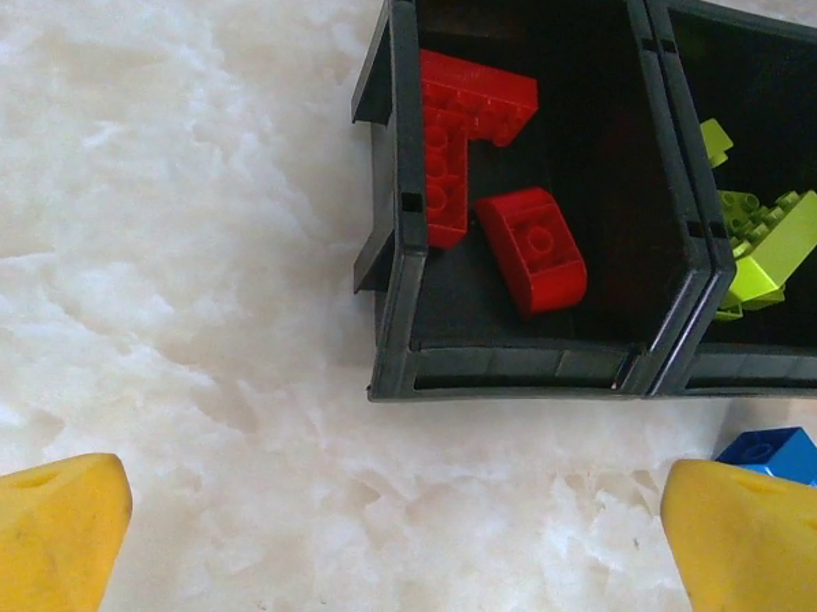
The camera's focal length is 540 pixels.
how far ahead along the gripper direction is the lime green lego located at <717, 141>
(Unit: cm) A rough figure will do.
The lime green lego located at <717, 141> is 23 centimetres ahead.
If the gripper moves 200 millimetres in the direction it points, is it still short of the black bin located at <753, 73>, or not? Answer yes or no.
yes
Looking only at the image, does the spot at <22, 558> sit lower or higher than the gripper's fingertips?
In the image, the spot at <22, 558> appears lower than the gripper's fingertips.
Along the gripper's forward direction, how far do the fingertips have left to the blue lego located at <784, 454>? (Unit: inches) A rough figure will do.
About 4 inches, forward only.
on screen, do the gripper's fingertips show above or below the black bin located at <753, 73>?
The gripper's fingertips appear below the black bin located at <753, 73> in the photo.
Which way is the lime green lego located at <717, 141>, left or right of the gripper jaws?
I'm going with right.
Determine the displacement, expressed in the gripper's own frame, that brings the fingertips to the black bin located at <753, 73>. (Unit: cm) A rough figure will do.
Measured from the fingertips in the gripper's own frame, the black bin located at <753, 73> lies 19 centimetres to the right, 5 centimetres up and 24 centimetres forward.
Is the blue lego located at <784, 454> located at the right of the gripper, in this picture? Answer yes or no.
yes
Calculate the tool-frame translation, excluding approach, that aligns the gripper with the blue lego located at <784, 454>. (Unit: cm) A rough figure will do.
The sideways and vertical offset from the gripper's axis to the blue lego located at <784, 454> is 17 centimetres to the right and 10 centimetres down.
